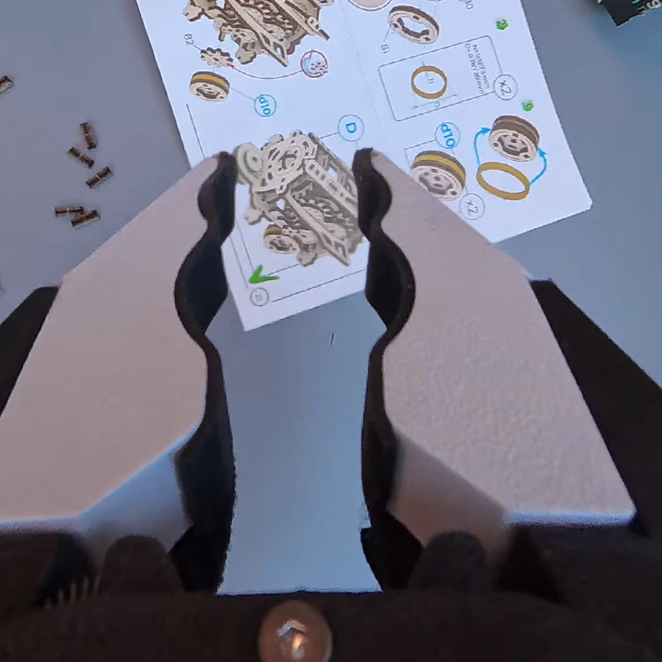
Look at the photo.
Depth to the surface at (203, 236), please. Report lengths in millimeters. Return JSON.
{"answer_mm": 102}
Is the surface at (215, 599) further away from the camera than the surface at (309, 55)? Return JSON.
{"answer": false}
How far away from the viewer does the surface at (630, 544) sit in millimeters? Return JSON.
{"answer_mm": 68}
How far from the camera would you say the surface at (289, 627) is in millimeters? Return JSON.
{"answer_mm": 58}
Estimate the distance between the camera and the surface at (16, 232). Report lengths in millimeters. Return JSON.
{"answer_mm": 200}
How far back from the lens is the surface at (342, 516) in millimeters? Return JSON.
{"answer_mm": 230}
Please give distance of the surface at (342, 516) from the surface at (203, 236). Report lengths in millimeters. Return JSON.
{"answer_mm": 151}
